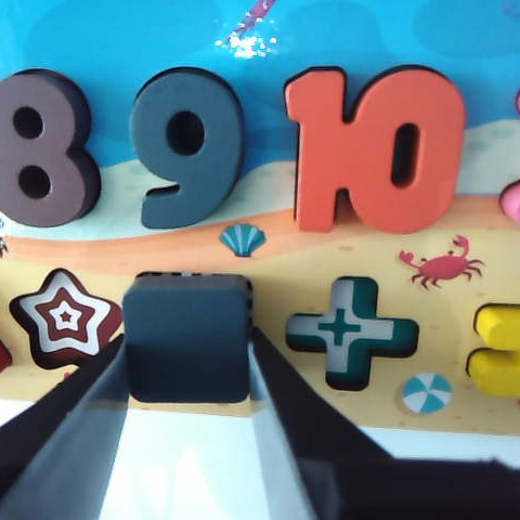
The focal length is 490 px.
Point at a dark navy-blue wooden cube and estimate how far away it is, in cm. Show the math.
Position in the image: (187, 322)
Endpoints: (125, 337), (248, 337)
Size in pixels = 248 − 125 = 123 px
Actual size ≈ 2.9 cm
Distance = focal length × actual size ÷ size in pixels = 490 × 2.9 ÷ 123 = 11.6 cm
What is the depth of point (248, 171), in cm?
13.3
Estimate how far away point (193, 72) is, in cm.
12.1
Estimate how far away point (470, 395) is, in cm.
14.9
